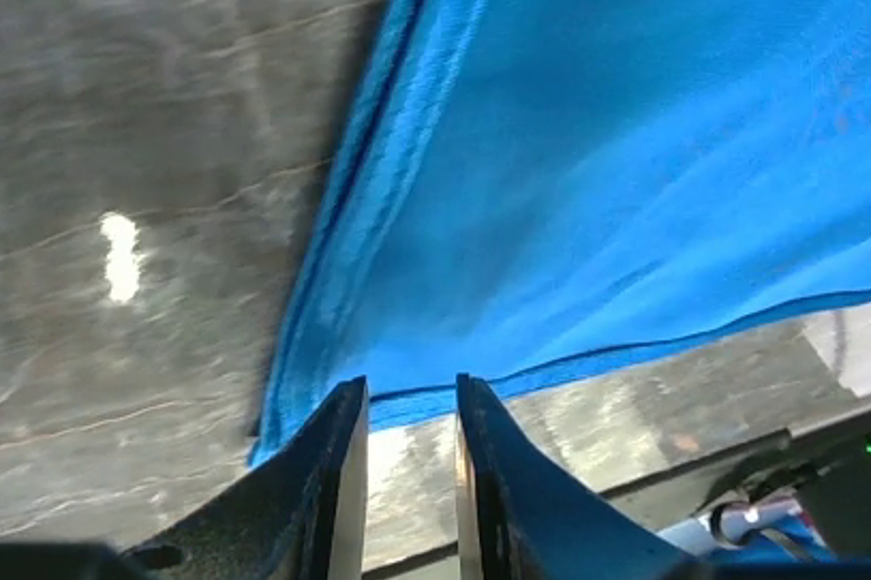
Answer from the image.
### Quick one: is the cloth @ (x=732, y=58) leftward of the tool tip? (yes/no)
no

### How far is the cloth @ (x=732, y=58) in front of your fingers, counting only the gripper's forward direction? A rough figure will do. Tell me briefly.
1 inch ahead.

